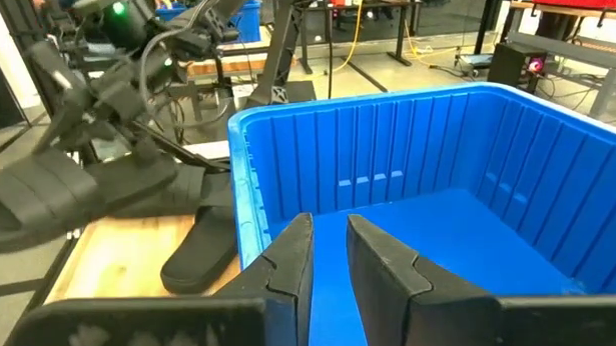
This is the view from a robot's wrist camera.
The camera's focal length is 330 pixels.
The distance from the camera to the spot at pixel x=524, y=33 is 122.1 in.
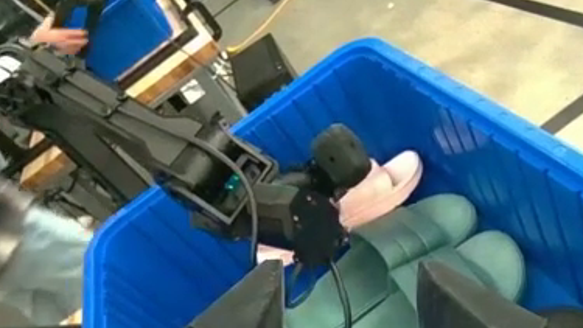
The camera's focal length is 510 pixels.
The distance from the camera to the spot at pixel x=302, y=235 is 17.2 in.
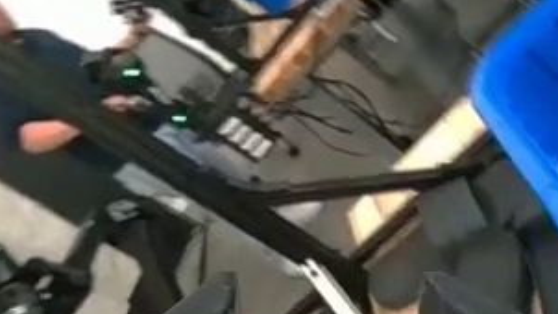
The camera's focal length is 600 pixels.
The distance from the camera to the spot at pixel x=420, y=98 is 93.2 in.
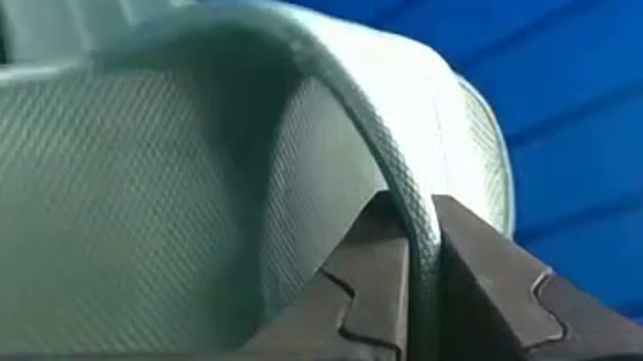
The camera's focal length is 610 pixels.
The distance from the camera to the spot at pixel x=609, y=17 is 7.5 in.
